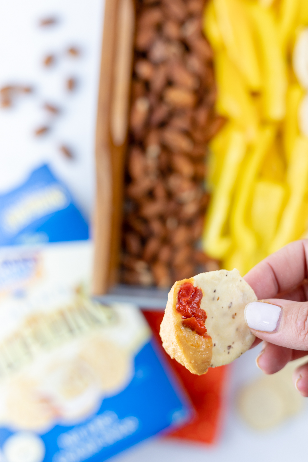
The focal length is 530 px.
Operator: Distance of the sliced yellow pepper at <224, 198> relative to the cracker at <217, 322>, in mm?
Robot: 144 millimetres
Operator: In the actual world, the yellow bell pepper strip at <245, 193> is how far from the roasted almond at <176, 140>, in mm?
Robot: 60 millimetres
Operator: Which is closer to where the photo was taken from, the cracker at <217, 322> or the roasted almond at <176, 140>?
Robot: The cracker
Operator: What's the distance to the yellow bell pepper strip at <245, 193> from the camera position, in mm?
Robot: 360 millimetres
Operator: Point <15, 188> is how far from the almond at <139, 113>, in mm?
Robot: 111 millimetres
